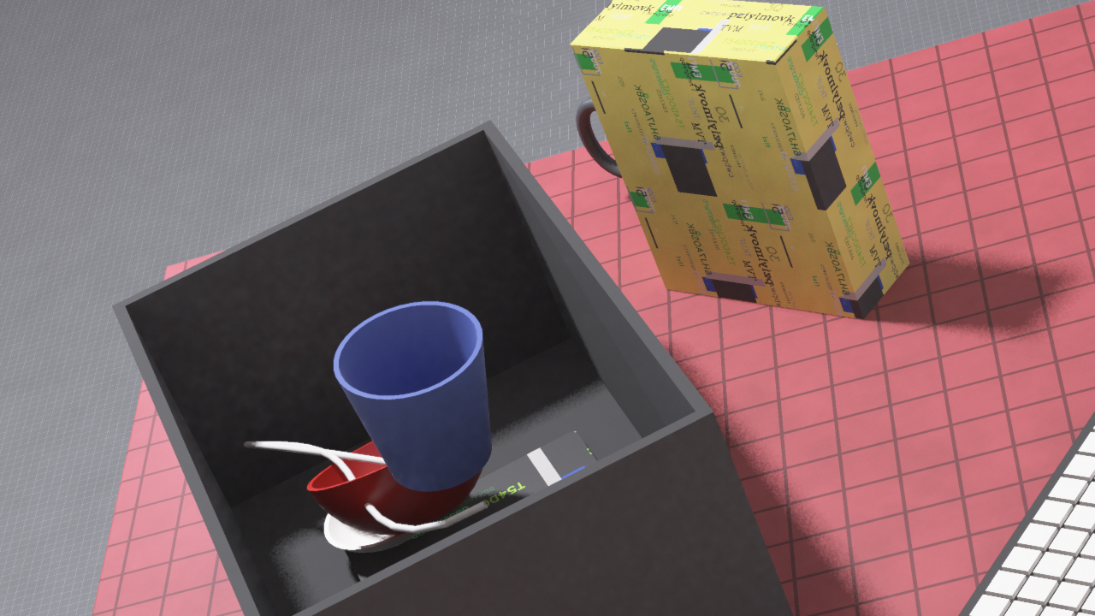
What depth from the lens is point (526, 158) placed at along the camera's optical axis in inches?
135.80

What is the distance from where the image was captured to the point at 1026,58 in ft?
6.48

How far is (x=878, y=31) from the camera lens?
11.190ft

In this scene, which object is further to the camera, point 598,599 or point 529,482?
point 529,482

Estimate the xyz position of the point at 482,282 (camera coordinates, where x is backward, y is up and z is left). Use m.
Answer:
(-1.845, 0.016, 0.041)

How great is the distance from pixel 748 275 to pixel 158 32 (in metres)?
2.35

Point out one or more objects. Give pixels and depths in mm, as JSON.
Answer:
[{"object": "cup", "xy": [433, 418], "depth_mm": 1575}]

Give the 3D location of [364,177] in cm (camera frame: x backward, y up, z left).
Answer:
(-354.4, 15.9, 22.4)

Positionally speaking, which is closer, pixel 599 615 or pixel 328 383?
pixel 599 615

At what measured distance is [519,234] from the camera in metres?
1.84

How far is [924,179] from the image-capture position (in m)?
1.90

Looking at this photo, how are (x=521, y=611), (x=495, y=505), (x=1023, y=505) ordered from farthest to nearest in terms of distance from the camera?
(x=495, y=505) → (x=1023, y=505) → (x=521, y=611)

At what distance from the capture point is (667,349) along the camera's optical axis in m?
1.84

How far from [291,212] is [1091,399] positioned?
1.98 metres

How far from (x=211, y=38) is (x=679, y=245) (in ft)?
7.32

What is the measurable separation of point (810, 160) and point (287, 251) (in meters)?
0.33

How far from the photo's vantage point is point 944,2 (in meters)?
3.41

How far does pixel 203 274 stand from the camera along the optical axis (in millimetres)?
1778
